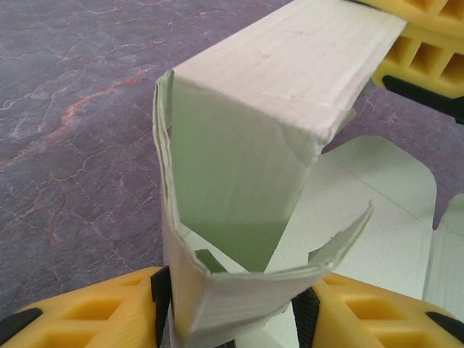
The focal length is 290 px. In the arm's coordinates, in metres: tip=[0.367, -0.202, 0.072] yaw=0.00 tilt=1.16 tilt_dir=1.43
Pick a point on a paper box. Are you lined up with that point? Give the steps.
Paper box: at (239, 181)
Where the gripper would land if it went straight down: (232, 280)
Error right in the image ≈ -0.010 m (as if seen from straight overhead; perspective puts the point's pixel right of the landing spot)
Error up in the image ≈ 0.010 m
Image right, in the arm's axes = (cos(yaw), sin(yaw)) = (cos(0.00), sin(0.00)) = (1.000, 0.000)
Image up, in the arm's axes = (-sin(yaw), cos(yaw)) = (0.000, 1.000)
Move = error right × image right + error up × image up = -0.010 × (1.000, 0.000) + 0.010 × (0.000, 1.000) = (-0.010, 0.010) m
Target = tip + move = (0.367, -0.202) + (-0.010, 0.010) = (0.357, -0.192) m
Length of the move = √((-0.010)² + 0.010²) = 0.014 m
Lined up (within 0.02 m)? 0.014 < 0.02, so yes
